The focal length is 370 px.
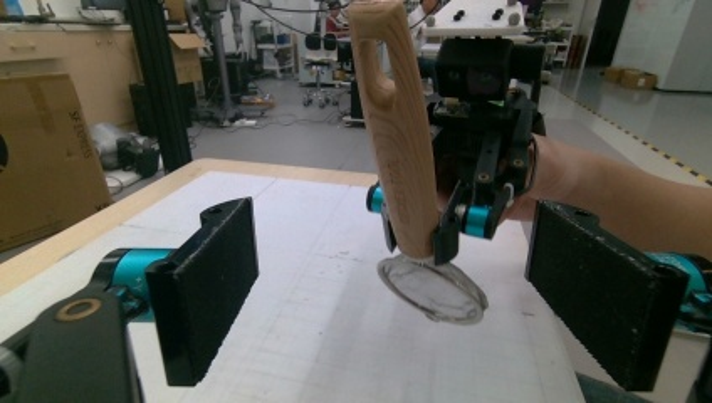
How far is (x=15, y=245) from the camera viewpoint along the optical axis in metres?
1.54

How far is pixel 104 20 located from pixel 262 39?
2.04 m

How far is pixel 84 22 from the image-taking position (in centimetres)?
252.4

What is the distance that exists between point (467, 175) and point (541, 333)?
186 millimetres

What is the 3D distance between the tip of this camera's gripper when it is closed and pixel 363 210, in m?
0.40

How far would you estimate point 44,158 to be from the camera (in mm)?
1524

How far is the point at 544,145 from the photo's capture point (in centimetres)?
25.5

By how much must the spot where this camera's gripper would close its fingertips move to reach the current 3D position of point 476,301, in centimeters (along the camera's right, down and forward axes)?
(6.0, 5.0, 9.7)

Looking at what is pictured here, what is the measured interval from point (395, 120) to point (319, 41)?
4.07m

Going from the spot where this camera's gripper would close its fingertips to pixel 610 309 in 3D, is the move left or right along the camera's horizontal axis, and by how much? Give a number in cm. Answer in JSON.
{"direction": "right", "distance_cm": 4.0}

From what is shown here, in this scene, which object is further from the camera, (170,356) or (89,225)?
(89,225)

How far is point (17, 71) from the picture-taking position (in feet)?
7.04

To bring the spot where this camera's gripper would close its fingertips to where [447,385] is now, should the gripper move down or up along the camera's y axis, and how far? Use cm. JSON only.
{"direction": "down", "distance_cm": 12.8}

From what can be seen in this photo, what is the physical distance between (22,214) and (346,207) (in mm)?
1716

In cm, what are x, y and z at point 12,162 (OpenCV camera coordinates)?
(-137.6, -15.8, 144.9)

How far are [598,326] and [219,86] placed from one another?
12.499ft

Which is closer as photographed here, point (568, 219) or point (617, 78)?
point (568, 219)

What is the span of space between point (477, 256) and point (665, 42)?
4.93m

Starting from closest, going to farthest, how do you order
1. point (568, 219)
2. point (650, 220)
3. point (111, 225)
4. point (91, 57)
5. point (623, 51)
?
point (568, 219), point (650, 220), point (111, 225), point (91, 57), point (623, 51)

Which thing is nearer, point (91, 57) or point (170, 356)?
point (170, 356)

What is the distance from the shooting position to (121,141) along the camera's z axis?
2.20 meters

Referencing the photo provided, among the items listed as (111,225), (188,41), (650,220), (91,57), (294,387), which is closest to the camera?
(294,387)

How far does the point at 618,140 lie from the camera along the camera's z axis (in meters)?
2.82

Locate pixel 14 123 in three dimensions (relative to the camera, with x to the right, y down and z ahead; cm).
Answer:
(-134.2, -30.7, 142.0)

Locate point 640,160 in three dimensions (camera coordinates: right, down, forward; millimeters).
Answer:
(1910, -277, 2428)

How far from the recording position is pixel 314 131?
314.6 cm

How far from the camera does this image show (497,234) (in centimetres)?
46.3
